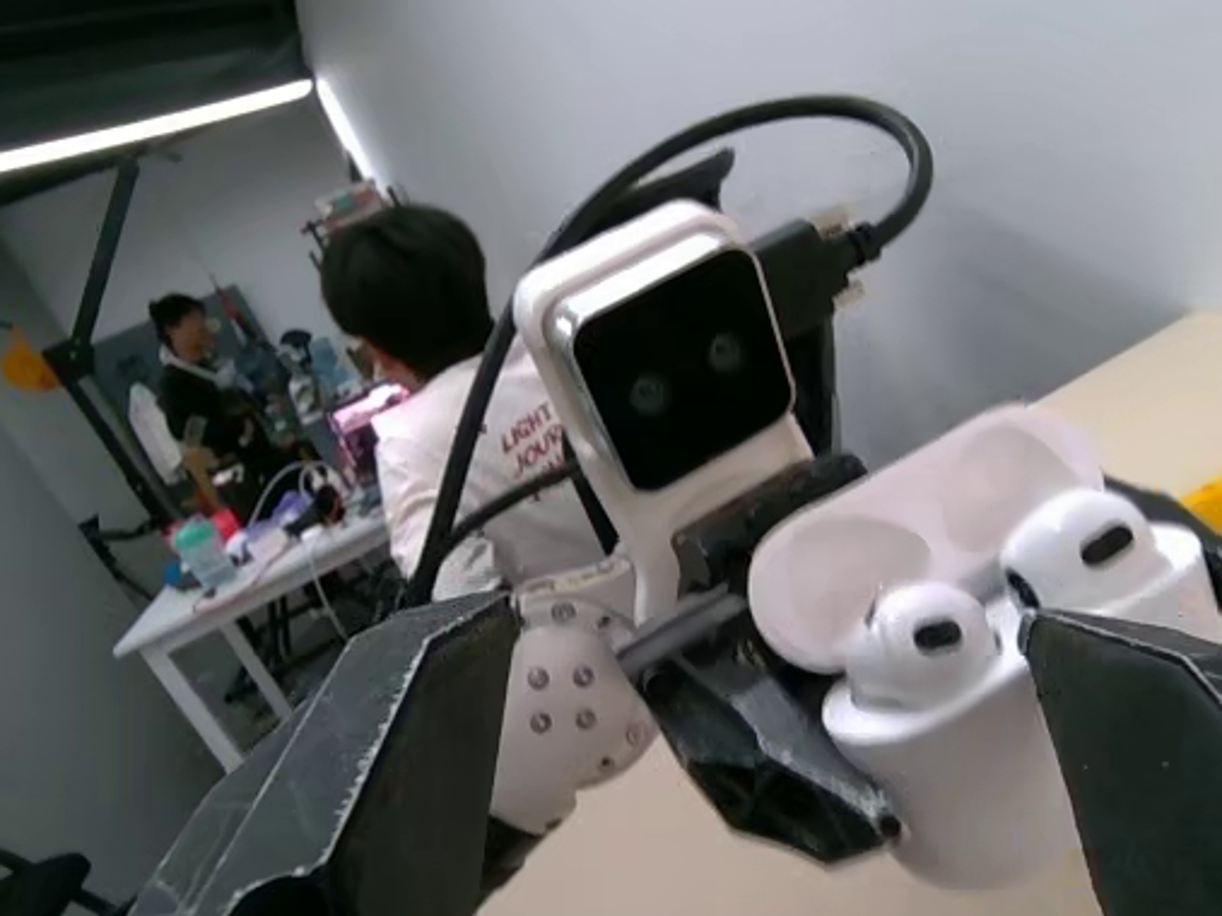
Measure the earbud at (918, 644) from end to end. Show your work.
Actual size: about 1.8 cm
Endpoints: (849, 644), (999, 644)
Size in pixels = 999 - 849 = 150 px
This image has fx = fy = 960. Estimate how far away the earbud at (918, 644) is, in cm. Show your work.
Distance from the camera = focal length * actual size / size in pixels = 960 * 1.8 / 150 = 11.5 cm
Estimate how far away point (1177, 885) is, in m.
0.07
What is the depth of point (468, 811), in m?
0.09
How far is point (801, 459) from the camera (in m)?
0.21
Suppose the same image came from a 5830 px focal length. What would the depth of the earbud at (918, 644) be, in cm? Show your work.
Distance from the camera = focal length * actual size / size in pixels = 5830 * 1.8 / 150 = 70.0 cm
